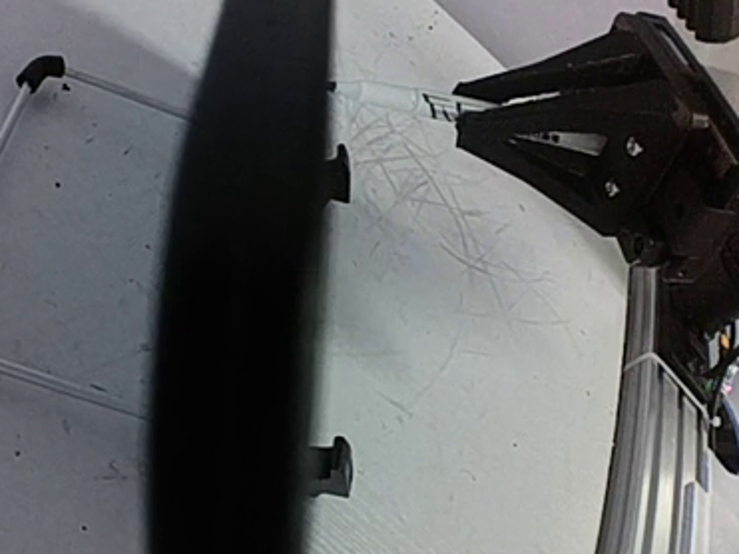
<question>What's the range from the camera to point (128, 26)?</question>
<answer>346 millimetres</answer>
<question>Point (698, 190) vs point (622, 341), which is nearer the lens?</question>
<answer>Point (698, 190)</answer>
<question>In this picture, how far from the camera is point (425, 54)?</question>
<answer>568 millimetres</answer>
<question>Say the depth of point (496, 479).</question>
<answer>333 millimetres</answer>
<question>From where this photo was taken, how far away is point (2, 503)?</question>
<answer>183 millimetres</answer>
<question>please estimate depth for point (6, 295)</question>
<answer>222 millimetres</answer>
